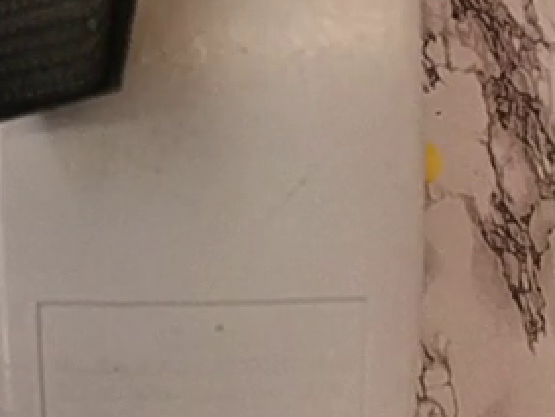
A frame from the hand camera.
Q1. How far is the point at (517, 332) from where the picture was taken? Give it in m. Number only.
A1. 0.292

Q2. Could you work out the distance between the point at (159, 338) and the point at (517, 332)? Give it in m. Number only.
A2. 0.248

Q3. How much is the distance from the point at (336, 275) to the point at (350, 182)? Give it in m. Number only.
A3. 0.011

